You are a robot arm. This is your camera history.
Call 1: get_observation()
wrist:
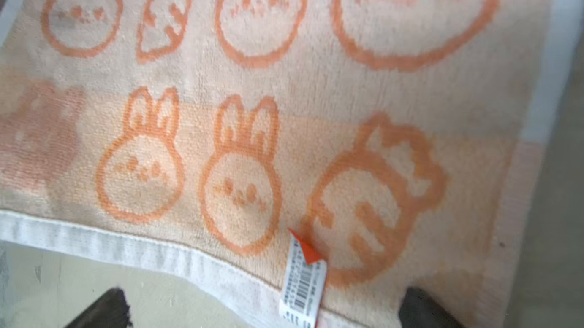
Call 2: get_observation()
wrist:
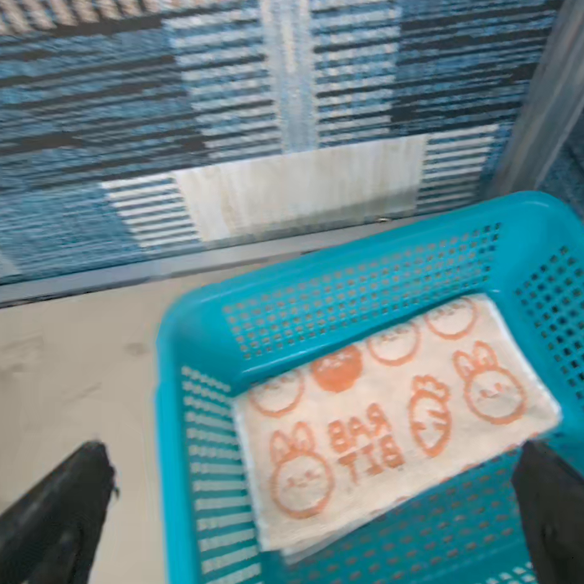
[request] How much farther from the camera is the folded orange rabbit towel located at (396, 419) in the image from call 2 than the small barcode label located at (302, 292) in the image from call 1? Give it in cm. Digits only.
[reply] 24.0
